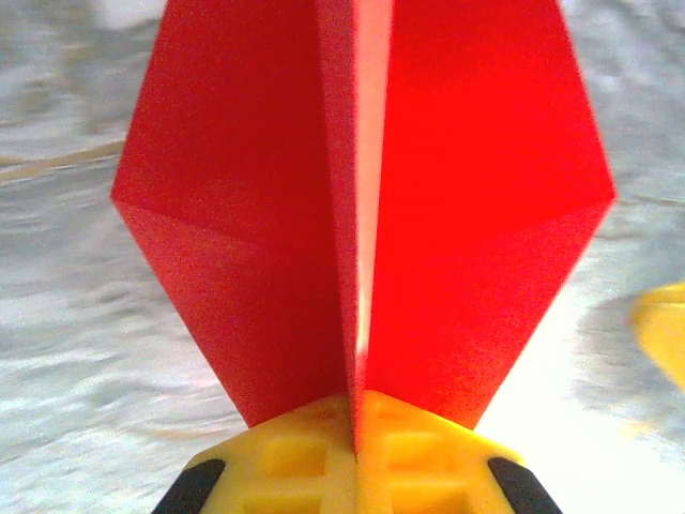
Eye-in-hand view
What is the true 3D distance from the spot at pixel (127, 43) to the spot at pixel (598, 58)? 16.1 centimeters.
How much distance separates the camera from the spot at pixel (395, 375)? 7.9 centimeters.
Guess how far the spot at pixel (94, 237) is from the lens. 10.1 centimeters.
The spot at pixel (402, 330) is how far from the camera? 7.0 centimeters.
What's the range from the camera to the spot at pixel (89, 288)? 10.2 centimeters.
